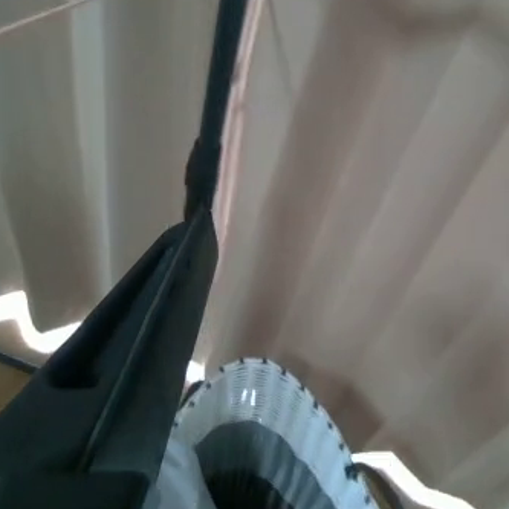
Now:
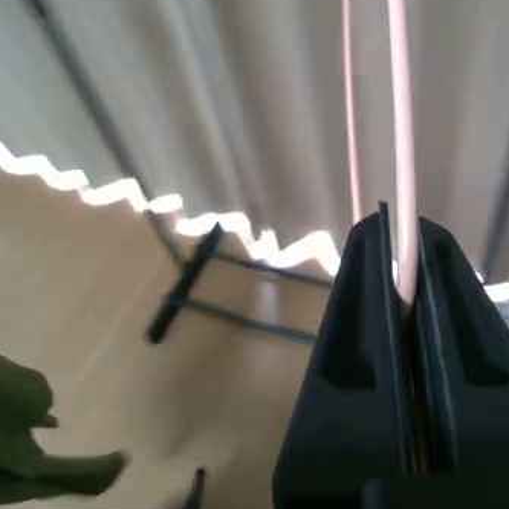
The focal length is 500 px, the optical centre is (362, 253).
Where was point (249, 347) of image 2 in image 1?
out of view
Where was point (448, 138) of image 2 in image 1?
[164, 218]
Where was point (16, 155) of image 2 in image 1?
out of view
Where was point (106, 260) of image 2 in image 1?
out of view
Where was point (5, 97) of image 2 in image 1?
out of view
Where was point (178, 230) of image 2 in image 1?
out of view
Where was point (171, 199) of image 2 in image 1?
out of view
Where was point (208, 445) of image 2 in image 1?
out of view
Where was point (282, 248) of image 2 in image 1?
out of view
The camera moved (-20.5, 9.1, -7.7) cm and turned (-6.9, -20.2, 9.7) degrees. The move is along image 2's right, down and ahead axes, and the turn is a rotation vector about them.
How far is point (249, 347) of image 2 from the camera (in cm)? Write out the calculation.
Match in image 1: out of view, so can't triangulate
Depth by eye ≈ 120.5 cm
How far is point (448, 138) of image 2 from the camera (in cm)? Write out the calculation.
Match in image 1: (164, 218)
Lens distortion: small
With the camera's turn undone = (164, 218) rotated by (6.9, 20.2, -9.7) degrees = (340, 179)
Parallax in x = 340 - 448 = -108 px
Pixels from centre = 340 - 362 = -22 px
Depth = (focal length × move right - pixels from centre × move ahead) / parallax = (500 × (-20.5) - (-22) × (-7.7)) / (-108) = (-10250 - 169.4) / (-108) = -10419.4 / (-108) = 96.5 cm
